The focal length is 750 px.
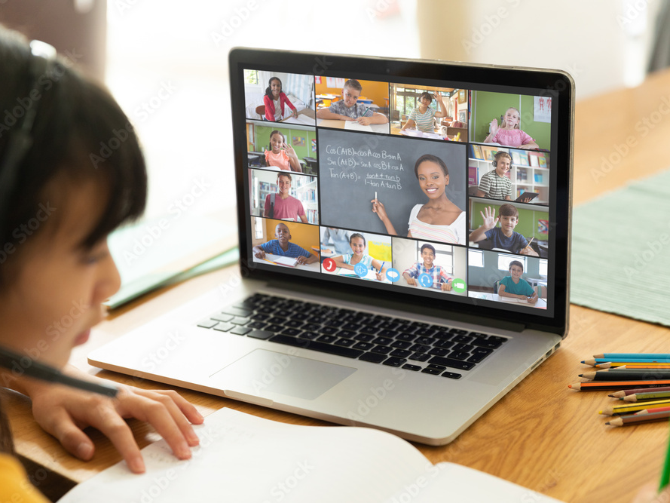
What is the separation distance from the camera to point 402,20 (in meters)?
2.88

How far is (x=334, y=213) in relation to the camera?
921mm

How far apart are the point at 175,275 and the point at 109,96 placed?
1.84ft

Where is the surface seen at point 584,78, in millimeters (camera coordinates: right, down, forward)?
(969, -673, 2932)

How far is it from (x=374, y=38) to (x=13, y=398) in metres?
2.24

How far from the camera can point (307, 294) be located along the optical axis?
97 cm

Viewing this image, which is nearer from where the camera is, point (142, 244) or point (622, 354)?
point (622, 354)

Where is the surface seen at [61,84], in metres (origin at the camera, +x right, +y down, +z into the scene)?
(-0.18, -0.11, 0.51)

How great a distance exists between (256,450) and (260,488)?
6cm

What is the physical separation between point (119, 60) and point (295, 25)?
2.72ft

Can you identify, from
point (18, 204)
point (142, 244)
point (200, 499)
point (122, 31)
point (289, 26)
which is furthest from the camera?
point (289, 26)

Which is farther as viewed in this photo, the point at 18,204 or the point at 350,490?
the point at 350,490

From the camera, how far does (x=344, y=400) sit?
73 cm

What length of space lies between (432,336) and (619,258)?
1.30ft

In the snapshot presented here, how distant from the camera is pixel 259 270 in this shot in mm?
1009

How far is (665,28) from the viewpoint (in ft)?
10.5

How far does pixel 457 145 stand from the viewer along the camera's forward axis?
32.3 inches

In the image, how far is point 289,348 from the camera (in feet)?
2.76

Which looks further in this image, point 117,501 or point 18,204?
point 117,501

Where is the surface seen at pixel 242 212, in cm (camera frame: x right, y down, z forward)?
(-12, -5, 100)

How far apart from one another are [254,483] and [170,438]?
0.33ft

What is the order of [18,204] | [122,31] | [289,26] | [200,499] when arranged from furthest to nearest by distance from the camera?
[289,26] → [122,31] → [200,499] → [18,204]

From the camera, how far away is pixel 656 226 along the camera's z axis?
118cm
